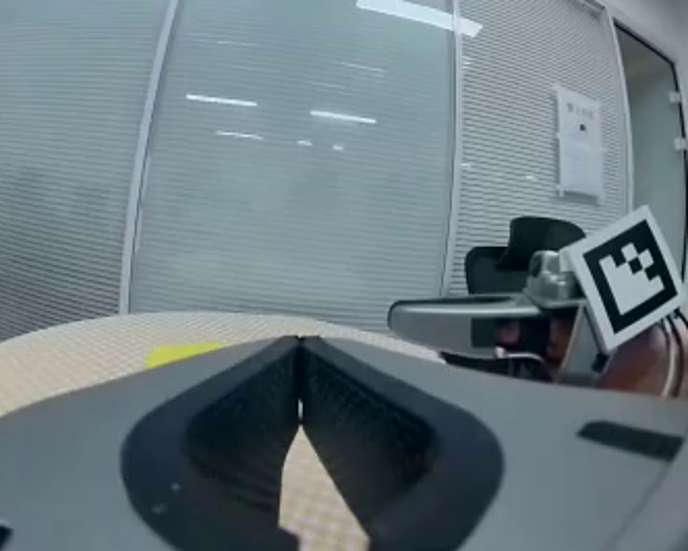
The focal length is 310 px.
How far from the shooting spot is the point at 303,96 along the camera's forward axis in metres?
0.904

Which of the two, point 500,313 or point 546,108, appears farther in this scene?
point 546,108

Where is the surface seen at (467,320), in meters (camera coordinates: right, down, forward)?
(0.080, 0.031, 0.207)

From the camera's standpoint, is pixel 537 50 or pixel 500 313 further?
pixel 537 50

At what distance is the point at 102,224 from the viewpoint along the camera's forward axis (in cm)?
84.1

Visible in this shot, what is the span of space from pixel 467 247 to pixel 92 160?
1.360 metres

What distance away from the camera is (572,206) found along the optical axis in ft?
4.095

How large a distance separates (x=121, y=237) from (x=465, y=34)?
1505 mm

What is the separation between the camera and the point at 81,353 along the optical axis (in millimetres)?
476

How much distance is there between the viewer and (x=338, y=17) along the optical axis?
86.8 centimetres

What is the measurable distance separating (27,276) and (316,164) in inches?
44.59

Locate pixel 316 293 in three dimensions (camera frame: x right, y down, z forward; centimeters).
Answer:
(-9.0, 6.0, 104.7)

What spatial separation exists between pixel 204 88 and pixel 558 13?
1727 millimetres

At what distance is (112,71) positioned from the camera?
2.384 ft

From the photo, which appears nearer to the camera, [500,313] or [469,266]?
[500,313]

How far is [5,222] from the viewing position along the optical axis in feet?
2.437

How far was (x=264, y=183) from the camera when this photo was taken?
3.072 feet
